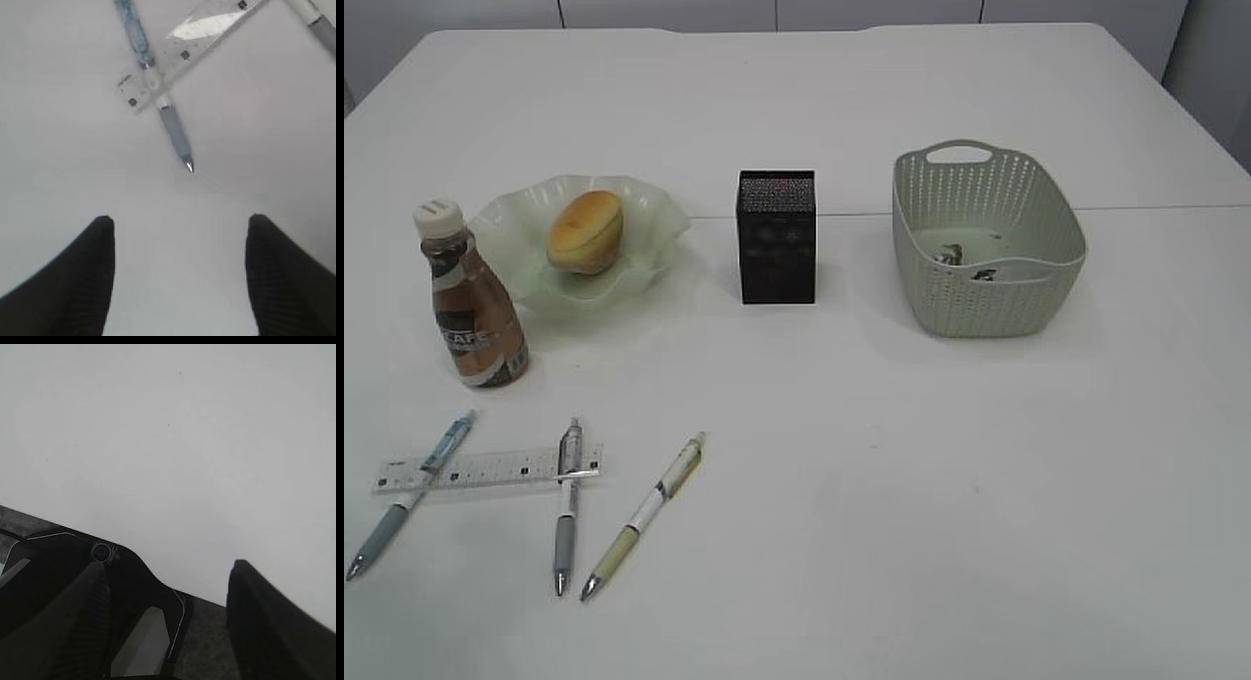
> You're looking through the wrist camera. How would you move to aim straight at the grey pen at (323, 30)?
Right by 9.9cm / up by 5.6cm
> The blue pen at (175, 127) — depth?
27.2cm
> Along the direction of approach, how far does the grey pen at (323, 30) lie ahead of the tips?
16.6cm
